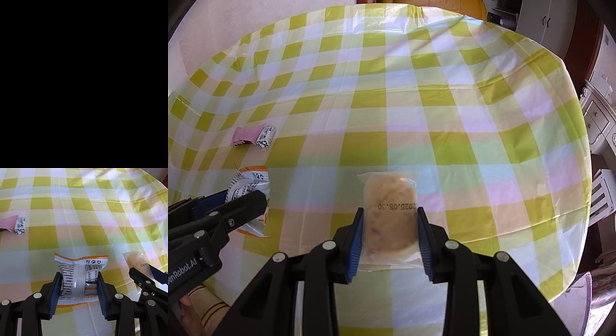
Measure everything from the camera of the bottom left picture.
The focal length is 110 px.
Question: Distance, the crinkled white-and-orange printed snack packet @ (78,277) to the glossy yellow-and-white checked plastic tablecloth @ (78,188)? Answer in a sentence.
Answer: That's roughly 320 mm.

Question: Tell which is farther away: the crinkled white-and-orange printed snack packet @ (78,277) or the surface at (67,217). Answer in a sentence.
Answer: The surface at (67,217) is further away.

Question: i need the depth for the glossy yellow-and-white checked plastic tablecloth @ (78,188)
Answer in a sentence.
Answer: It's about 320 mm away.

